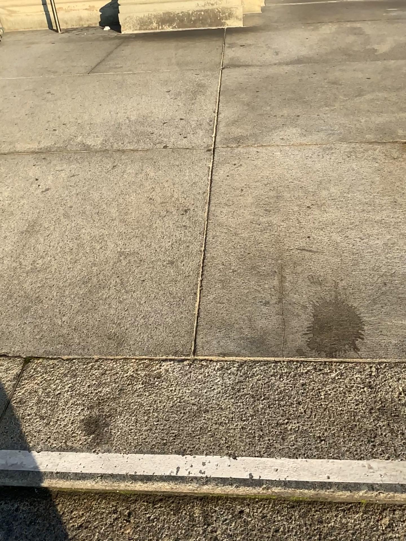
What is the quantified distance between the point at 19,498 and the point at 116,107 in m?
2.40

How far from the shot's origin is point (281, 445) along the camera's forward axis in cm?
103

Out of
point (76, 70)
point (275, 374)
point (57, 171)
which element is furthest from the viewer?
point (76, 70)

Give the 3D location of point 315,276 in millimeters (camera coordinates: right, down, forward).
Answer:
(375, 40, 1489)

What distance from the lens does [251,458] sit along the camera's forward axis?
1.01 meters

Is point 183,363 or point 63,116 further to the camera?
point 63,116

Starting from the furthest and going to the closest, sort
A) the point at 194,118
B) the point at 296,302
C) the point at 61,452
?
the point at 194,118 → the point at 296,302 → the point at 61,452

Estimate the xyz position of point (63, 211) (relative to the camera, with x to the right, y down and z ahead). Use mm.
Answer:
(-592, -228, 1916)

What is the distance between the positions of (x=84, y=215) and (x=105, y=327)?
68 cm

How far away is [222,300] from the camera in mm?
1423

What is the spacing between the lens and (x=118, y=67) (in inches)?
146

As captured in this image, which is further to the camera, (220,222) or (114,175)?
(114,175)

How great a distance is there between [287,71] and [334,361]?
269 centimetres

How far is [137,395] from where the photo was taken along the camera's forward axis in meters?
1.17

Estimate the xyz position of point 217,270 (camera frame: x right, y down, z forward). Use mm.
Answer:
(54, 20, 1543)

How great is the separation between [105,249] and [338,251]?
33.4 inches

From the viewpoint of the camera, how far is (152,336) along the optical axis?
4.34 ft

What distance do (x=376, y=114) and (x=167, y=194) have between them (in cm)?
140

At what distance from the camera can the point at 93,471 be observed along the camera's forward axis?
1020mm

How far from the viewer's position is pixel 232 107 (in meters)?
2.78

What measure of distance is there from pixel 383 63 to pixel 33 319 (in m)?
3.13

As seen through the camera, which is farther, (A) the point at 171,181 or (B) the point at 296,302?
(A) the point at 171,181

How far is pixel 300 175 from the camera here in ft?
6.69
